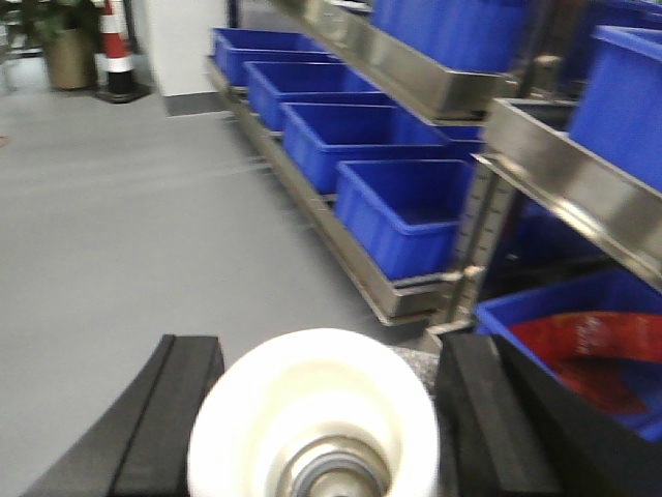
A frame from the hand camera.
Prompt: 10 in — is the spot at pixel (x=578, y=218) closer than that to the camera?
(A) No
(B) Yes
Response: (A)

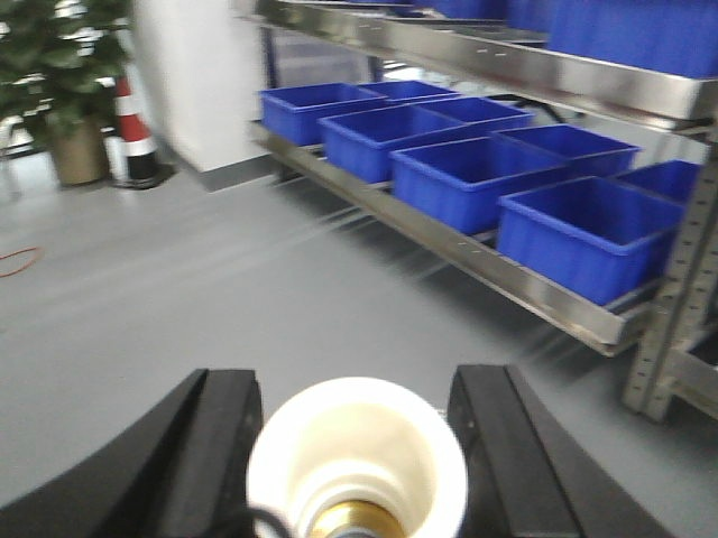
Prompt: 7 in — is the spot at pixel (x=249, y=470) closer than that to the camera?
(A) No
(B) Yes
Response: (B)

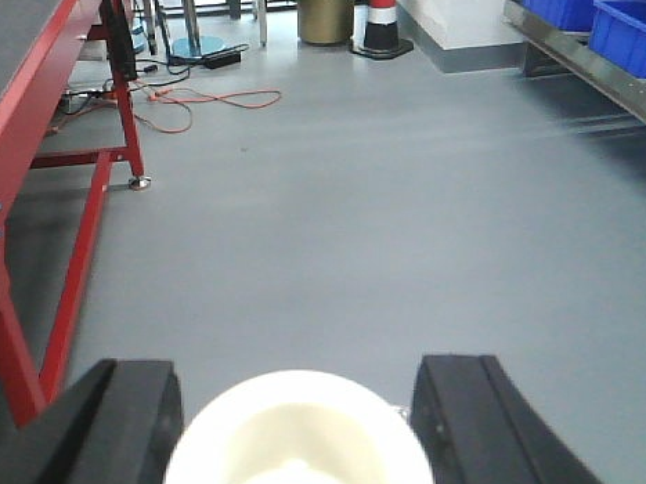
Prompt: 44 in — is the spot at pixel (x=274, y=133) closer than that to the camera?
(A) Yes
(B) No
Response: (B)

